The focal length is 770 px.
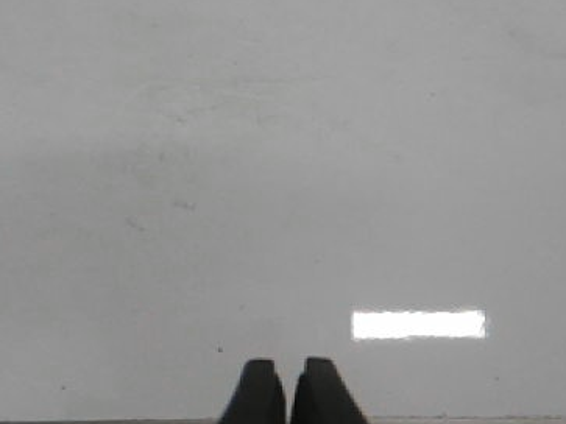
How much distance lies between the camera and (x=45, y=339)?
182 mm

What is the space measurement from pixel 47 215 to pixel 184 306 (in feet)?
0.128

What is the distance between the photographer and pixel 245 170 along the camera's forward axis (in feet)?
0.597

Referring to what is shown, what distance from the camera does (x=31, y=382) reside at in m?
0.182

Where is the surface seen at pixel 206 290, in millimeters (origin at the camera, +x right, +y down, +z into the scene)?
(-18, 19, 181)

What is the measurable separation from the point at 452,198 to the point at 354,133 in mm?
28

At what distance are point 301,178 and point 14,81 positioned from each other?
72 mm

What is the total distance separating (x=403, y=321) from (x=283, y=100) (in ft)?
0.195

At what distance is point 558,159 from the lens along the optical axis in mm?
178

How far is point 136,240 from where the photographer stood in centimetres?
18.2

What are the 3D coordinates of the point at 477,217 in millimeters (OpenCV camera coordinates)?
(45, 1, 179)

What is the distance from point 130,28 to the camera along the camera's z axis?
0.604 feet

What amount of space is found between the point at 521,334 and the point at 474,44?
6.8 cm

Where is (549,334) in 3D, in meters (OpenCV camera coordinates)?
(0.061, 0.028, 0.177)

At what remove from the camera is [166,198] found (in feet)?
0.598

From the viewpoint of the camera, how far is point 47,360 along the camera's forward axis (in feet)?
0.598

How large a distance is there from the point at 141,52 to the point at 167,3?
0.043ft

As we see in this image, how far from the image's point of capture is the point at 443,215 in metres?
0.179
